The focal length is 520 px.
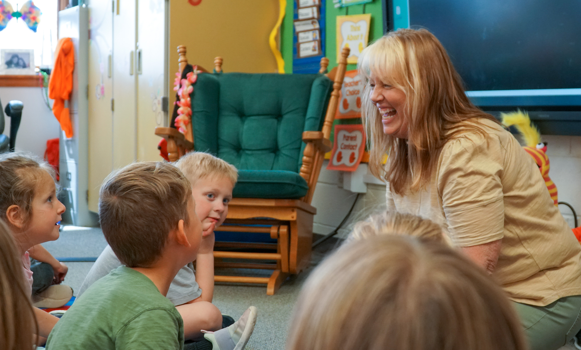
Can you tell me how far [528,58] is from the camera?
1.92 meters

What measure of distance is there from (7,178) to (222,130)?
5.47 feet

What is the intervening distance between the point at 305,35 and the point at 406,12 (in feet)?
3.23

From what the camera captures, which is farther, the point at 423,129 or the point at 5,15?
the point at 5,15

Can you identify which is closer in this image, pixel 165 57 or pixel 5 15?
pixel 165 57

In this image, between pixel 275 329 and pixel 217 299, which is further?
pixel 217 299

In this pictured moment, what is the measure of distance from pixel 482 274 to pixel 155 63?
10.4ft

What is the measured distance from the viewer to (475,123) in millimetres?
1088

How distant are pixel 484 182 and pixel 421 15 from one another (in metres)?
1.51

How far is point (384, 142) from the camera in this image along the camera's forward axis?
1294mm

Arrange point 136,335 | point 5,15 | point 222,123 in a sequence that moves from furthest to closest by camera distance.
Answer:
point 5,15, point 222,123, point 136,335

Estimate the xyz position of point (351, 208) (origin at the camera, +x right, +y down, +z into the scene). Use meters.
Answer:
(0.37, 0.20, 3.17)

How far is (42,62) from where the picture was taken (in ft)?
15.4

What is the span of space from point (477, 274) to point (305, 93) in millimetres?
2420

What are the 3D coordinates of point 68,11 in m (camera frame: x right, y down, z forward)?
(-1.71, -1.26, 4.02)

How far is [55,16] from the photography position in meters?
4.73

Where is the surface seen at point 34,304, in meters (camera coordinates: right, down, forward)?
(-0.86, 0.43, 1.75)

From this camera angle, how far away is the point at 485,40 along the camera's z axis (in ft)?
6.75

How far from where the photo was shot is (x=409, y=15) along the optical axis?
94.2 inches

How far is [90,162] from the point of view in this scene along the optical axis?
13.1 feet

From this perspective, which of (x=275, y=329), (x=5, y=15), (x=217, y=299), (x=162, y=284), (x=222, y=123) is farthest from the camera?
(x=5, y=15)

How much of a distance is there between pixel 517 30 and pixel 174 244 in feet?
5.15

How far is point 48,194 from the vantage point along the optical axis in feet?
4.32
